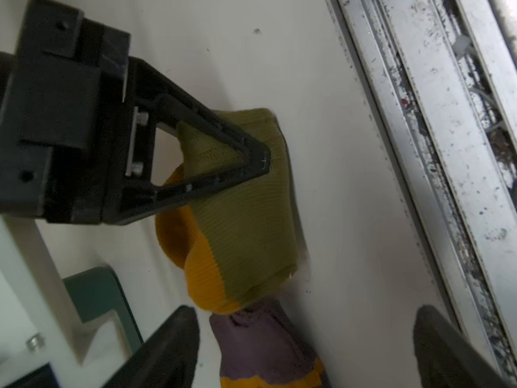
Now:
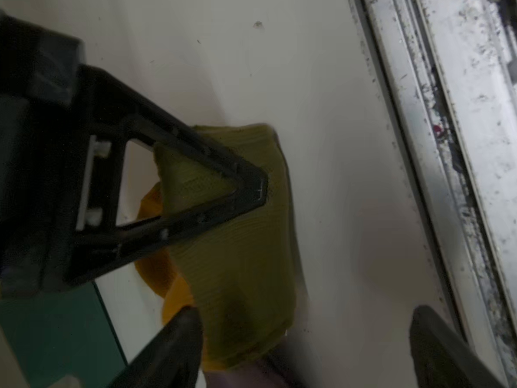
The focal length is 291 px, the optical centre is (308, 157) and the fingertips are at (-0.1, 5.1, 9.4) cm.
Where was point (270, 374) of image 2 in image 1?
[278, 329]
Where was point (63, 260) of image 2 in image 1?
[116, 197]
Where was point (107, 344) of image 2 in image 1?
[125, 324]
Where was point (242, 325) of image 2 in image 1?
[251, 268]
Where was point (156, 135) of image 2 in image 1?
[180, 113]
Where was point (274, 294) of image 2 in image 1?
[278, 247]
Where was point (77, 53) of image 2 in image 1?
[128, 42]
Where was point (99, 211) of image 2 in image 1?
[140, 164]
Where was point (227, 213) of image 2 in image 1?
[238, 177]
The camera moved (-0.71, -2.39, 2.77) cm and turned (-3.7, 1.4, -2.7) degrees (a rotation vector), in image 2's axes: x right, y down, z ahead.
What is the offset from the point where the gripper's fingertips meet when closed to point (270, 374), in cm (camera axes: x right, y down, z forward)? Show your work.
Same point in image 1: (278, 329)
Lens distortion: small
Corrected for the turn = (278, 329) rotated by (3.7, -1.4, 2.7) degrees = (265, 303)
Disparity in y = 303 - 374 = -71 px
Pixels from centre = 303 - 157 = 146 px
Depth = (focal length * move down - pixels from centre * move ahead) / disparity = (291 * (-2.39) - 146 * 2.77) / (-71) = (-695.49 - 404.42) / (-71) = -1099.91 / (-71) = 15.5 cm
Right of the camera: about -2.0 cm
Down from the camera: about 10.8 cm
Offset = (right, down, depth) - fingertips = (-2.0, 10.8, 15.5) - (-0.1, 5.1, 9.4) = (-1.9, 5.7, 6.1) cm
If I closed now, would that point be between the fingertips? no
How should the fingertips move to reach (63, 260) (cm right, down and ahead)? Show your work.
Same point in image 1: (116, 197)
Lens distortion: small
Corrected for the turn = (116, 197) rotated by (3.7, -1.4, 2.7) degrees = (106, 169)
Disparity in y = 169 - 260 = -91 px
Pixels from centre = 169 - 157 = 12 px
Depth = (focal length * move down - pixels from centre * move ahead) / disparity = (291 * (-2.39) - 12 * 2.77) / (-91) = (-695.49 - 33.24) / (-91) = -728.73 / (-91) = 8.0 cm
Right of the camera = (x - centre x) * depth / focal length = (63 - 308) * 8.0 / 291 = -6.7 cm
Down from the camera = (y - centre y) * depth / focal length = (260 - 157) * 8.0 / 291 = 2.8 cm
Offset = (right, down, depth) - fingertips = (-6.7, 2.8, 8.0) - (-0.1, 5.1, 9.4) = (-6.6, -2.3, -1.4) cm
If I closed now, would that point be between the fingertips? no
